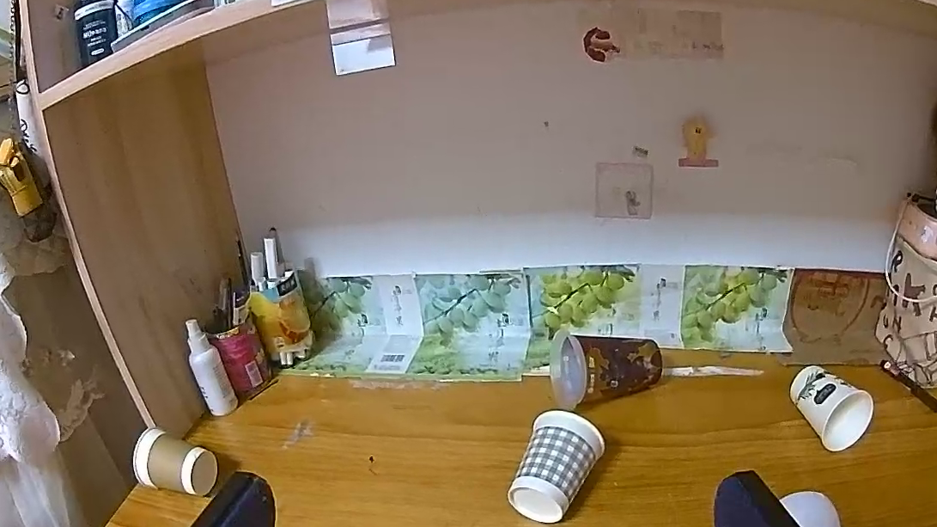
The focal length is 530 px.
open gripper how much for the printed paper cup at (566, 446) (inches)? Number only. 2.3
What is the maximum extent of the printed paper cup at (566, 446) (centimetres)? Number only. 10.1
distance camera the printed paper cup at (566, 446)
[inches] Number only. 17.7
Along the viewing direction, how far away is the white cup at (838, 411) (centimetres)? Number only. 44.6
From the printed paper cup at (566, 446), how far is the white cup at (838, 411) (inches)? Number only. 11.3
